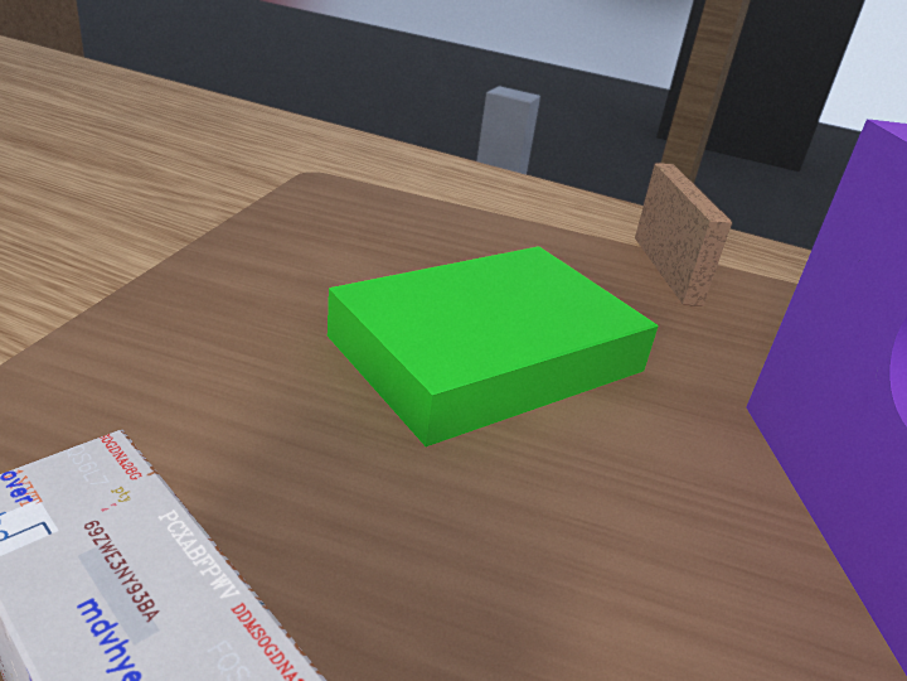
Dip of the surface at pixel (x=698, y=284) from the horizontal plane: 90°
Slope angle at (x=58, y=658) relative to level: 0°
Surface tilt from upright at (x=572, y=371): 0°
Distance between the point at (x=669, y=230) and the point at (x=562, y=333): 5 inches
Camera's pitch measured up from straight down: 58°
